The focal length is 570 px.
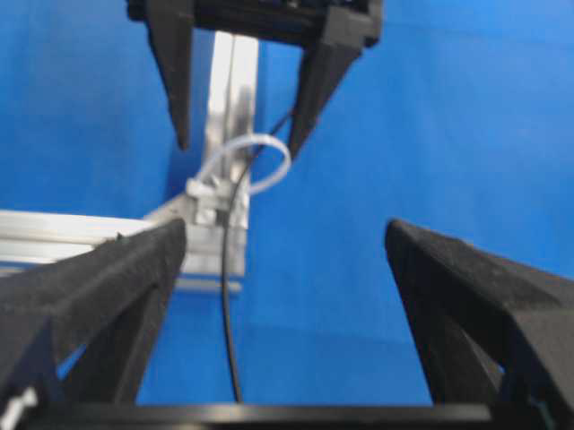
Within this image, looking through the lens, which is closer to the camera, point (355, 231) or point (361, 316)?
point (361, 316)

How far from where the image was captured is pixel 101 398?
4.30 inches

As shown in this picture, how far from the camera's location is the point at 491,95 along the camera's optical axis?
1.481ft

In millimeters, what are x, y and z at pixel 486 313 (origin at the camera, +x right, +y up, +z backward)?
(33, -16, -91)

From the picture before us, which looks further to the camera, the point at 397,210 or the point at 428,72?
the point at 428,72

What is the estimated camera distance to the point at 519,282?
0.10 m

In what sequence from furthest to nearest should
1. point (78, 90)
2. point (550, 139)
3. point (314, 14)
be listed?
1. point (550, 139)
2. point (78, 90)
3. point (314, 14)

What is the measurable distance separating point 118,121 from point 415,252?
0.30m

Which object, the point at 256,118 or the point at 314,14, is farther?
the point at 256,118

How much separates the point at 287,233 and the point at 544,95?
0.26 m

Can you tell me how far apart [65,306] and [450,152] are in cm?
36.7

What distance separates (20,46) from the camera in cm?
41.0

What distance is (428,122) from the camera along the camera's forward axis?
0.42 m

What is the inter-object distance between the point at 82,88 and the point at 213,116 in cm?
9.9

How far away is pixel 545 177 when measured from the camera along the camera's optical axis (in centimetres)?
41.1

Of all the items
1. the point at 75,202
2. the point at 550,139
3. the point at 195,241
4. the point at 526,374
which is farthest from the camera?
the point at 550,139

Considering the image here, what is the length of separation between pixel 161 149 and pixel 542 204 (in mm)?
264

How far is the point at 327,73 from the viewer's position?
0.850ft

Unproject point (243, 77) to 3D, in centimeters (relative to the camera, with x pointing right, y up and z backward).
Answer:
(-2.3, 9.3, -39.6)

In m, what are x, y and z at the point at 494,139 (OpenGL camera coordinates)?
(0.162, 0.054, -0.425)

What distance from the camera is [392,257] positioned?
0.15 m

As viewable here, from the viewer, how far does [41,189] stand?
346 millimetres

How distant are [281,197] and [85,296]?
11.04 inches
